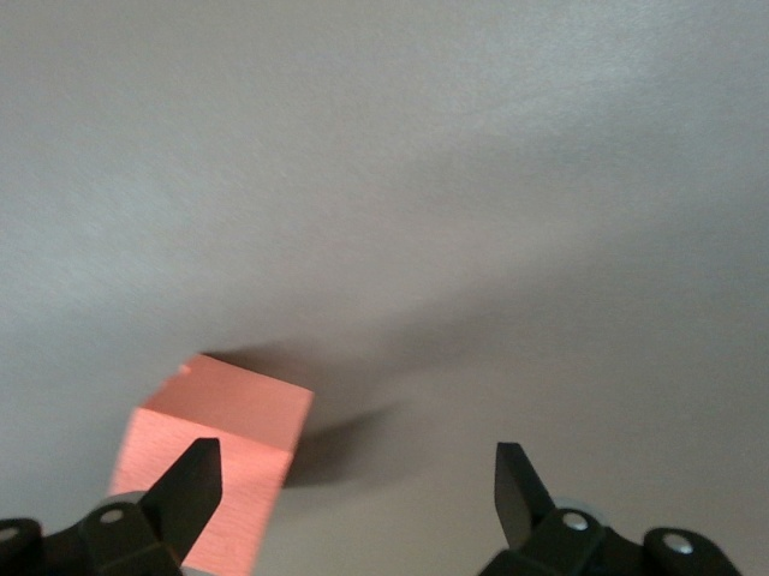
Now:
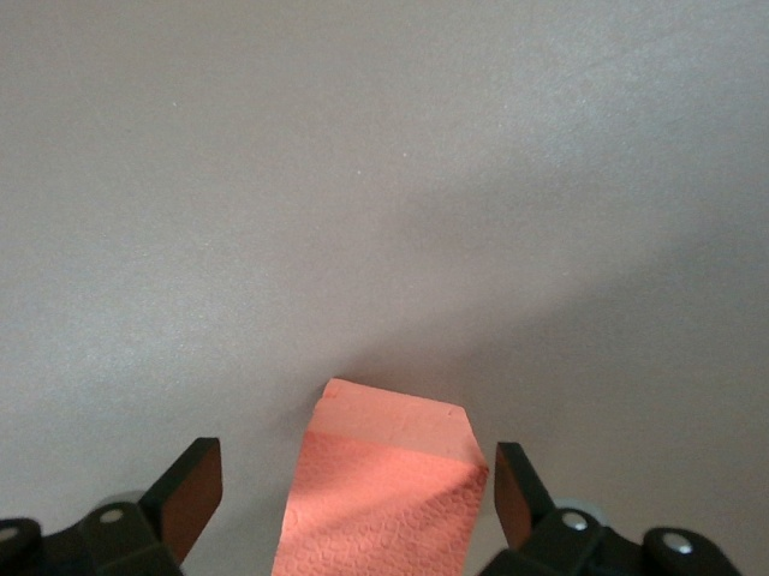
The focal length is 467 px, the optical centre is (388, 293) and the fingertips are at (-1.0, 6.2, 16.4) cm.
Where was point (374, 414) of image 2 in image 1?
[218, 393]
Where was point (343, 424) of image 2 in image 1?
[181, 400]
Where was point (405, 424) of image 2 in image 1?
[243, 404]
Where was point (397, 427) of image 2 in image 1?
[233, 407]
